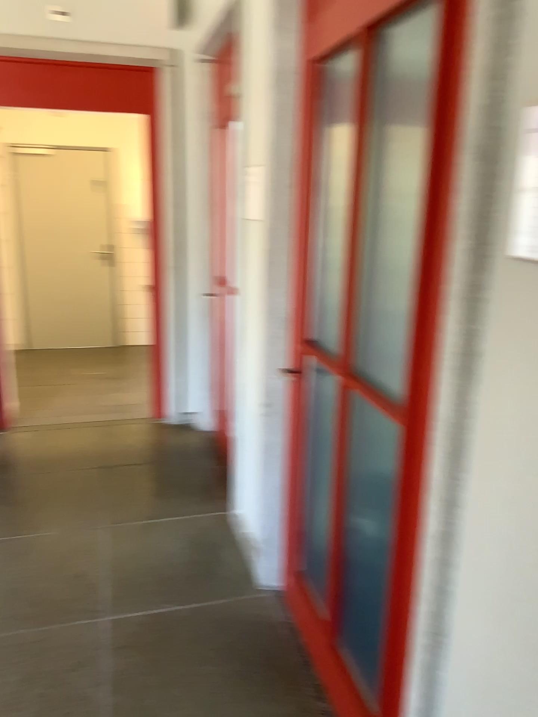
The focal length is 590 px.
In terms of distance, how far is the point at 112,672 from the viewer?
202 centimetres

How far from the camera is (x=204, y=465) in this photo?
3617 millimetres

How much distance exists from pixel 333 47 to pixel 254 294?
0.89 m

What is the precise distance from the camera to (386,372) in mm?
2717

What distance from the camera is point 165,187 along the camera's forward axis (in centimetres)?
392

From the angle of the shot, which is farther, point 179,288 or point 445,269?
point 179,288

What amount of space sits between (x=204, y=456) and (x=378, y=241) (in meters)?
1.82

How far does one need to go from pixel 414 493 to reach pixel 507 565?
0.83 ft

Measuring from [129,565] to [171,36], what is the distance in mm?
3137

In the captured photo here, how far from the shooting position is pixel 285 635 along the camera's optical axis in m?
2.19

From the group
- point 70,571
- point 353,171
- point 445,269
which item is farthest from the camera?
point 70,571

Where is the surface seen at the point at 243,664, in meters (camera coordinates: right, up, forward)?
(-0.08, -1.08, 2.06)

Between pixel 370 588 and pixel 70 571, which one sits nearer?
pixel 370 588

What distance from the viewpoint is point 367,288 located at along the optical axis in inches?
105

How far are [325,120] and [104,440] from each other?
2.66 m

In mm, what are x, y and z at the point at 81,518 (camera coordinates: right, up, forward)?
(-932, -837, 2969)

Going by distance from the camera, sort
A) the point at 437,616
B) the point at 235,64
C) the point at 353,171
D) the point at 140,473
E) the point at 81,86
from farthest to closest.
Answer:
the point at 81,86
the point at 140,473
the point at 235,64
the point at 353,171
the point at 437,616

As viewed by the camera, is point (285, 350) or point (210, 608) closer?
point (285, 350)

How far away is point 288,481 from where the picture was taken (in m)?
2.12

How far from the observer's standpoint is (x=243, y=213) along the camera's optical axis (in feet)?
7.84

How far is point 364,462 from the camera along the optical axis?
261cm

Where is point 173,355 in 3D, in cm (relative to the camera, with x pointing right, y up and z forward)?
(-67, -4, 422)

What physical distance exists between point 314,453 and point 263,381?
1.15 ft
